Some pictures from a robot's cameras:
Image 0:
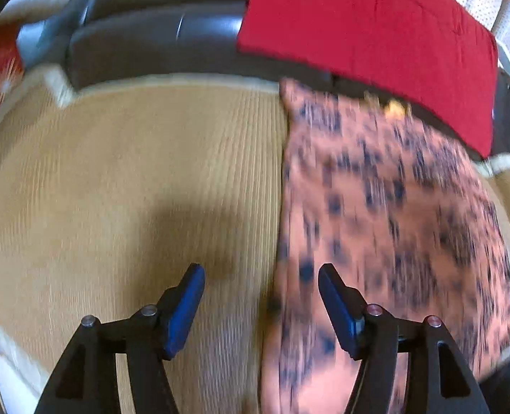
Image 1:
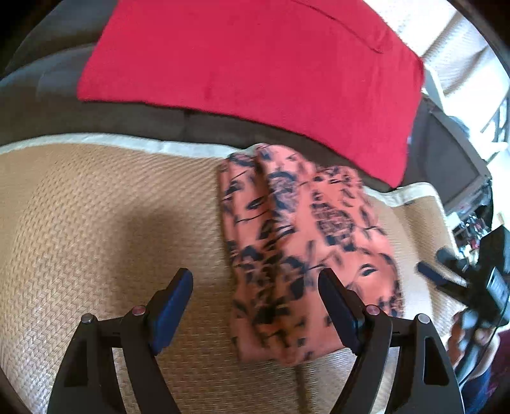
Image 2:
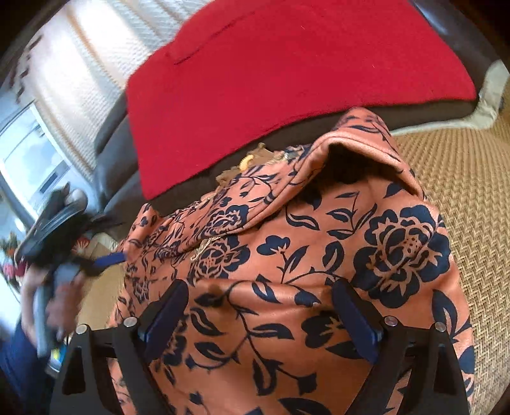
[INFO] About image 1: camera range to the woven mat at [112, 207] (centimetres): 19.9
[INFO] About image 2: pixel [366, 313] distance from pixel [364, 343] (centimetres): 1.5
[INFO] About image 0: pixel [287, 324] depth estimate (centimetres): 12.8
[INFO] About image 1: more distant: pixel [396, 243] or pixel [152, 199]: pixel [396, 243]
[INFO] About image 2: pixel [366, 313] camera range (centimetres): 7.4
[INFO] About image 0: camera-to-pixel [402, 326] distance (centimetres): 6.4
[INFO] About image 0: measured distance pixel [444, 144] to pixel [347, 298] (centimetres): 37.0
